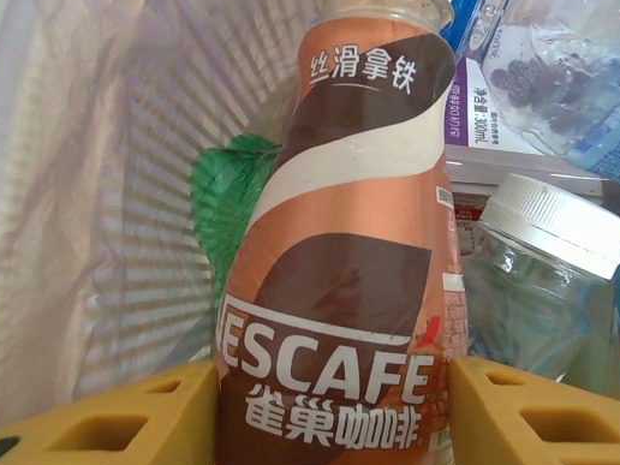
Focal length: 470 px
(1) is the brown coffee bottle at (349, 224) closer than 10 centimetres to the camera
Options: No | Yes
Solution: Yes
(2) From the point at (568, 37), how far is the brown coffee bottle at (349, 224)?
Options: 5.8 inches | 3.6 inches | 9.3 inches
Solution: 3.6 inches
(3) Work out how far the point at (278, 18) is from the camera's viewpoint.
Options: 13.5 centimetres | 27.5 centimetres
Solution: 13.5 centimetres
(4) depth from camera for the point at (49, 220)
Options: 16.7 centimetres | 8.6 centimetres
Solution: 8.6 centimetres
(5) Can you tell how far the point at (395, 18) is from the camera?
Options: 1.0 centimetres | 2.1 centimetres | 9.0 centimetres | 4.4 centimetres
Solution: 9.0 centimetres
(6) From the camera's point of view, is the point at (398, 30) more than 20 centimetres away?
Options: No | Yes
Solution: No
